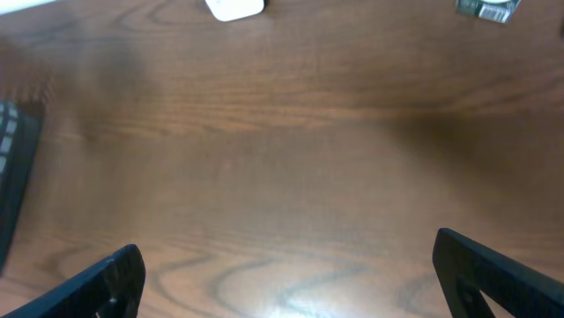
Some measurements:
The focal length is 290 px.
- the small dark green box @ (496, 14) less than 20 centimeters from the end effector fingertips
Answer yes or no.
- No.
